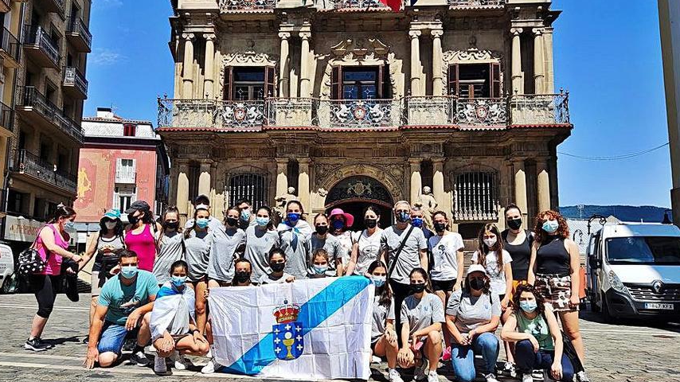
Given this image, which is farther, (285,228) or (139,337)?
(285,228)

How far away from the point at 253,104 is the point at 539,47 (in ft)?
34.7

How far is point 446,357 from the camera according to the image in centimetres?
701

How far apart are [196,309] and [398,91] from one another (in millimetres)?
14546

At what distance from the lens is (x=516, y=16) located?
64.9 feet

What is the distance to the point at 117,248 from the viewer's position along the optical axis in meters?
7.73

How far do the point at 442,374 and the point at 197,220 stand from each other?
12.6 feet

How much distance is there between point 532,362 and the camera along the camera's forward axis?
5997 mm

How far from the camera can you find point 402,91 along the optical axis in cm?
2042

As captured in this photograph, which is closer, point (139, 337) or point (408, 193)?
point (139, 337)

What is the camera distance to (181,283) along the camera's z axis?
21.9ft

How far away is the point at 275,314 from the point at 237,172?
1432 centimetres

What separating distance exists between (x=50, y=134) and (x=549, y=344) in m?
31.9

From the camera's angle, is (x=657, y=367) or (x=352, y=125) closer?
(x=657, y=367)

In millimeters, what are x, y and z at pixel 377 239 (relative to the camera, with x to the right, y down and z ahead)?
(507, 670, 7447)

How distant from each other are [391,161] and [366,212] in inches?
504

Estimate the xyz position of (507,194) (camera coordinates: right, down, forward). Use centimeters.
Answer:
(601, 13, 1952)

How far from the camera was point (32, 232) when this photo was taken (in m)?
27.9

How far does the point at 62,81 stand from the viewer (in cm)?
3284

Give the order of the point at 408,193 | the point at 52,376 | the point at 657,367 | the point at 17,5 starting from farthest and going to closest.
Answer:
the point at 17,5, the point at 408,193, the point at 657,367, the point at 52,376

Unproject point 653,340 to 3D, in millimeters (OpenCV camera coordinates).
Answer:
(5768, 2748, 10006)

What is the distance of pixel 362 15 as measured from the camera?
2027cm

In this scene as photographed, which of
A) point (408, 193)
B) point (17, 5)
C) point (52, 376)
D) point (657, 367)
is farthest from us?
point (17, 5)
